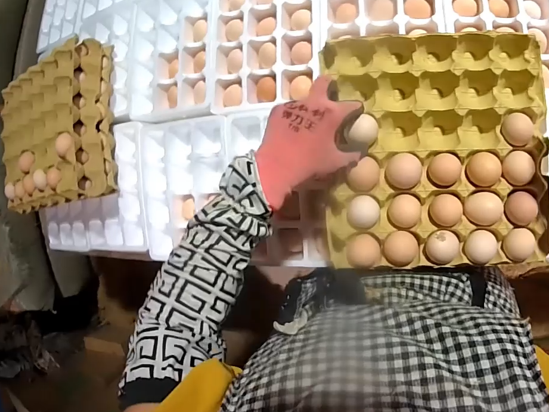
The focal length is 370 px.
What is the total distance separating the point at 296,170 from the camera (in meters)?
0.358

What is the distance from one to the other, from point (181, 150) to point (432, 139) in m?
0.403

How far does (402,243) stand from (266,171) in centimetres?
19.0

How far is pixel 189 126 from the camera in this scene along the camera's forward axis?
0.598 m

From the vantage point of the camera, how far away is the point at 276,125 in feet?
1.203

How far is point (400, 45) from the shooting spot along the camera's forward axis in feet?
1.335

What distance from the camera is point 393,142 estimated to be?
42.3 centimetres

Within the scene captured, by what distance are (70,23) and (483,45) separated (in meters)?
0.835

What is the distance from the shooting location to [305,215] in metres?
0.551

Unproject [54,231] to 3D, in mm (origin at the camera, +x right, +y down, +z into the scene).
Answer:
(-536, 64, 762)

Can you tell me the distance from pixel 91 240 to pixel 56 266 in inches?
28.08

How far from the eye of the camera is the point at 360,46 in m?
0.412

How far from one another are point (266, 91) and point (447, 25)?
0.298 m

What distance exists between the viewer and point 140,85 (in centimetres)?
62.0

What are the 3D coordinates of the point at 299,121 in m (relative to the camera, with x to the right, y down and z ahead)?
(0.024, -0.084, 0.357)

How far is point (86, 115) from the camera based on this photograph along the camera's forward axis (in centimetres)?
57.9

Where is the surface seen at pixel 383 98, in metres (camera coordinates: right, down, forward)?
(0.132, -0.133, 0.424)
